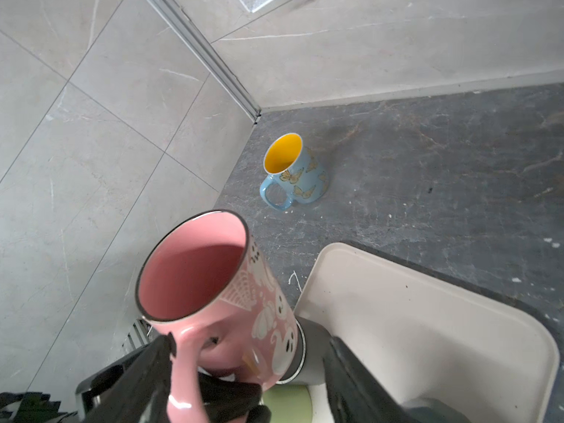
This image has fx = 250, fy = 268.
Operator: Printing this photo line by line beginning at the top, would the pink mug at pixel (225, 293) start printing later than the blue butterfly-print mug at pixel (294, 169)?
Robot: yes
Operator: Flicking between left and right images of a stereo camera here, which would appear to jump more: the blue butterfly-print mug at pixel (294, 169) or the pink mug at pixel (225, 293)?
Robot: the pink mug
Operator: If the pink mug at pixel (225, 293) and the blue butterfly-print mug at pixel (294, 169) were towed in a line straight toward the camera, would the pink mug at pixel (225, 293) be in front?
Robot: yes
Operator: If the image is read out row by row starting from the top, is the pink mug at pixel (225, 293) reached after the blue butterfly-print mug at pixel (294, 169)?
Robot: yes
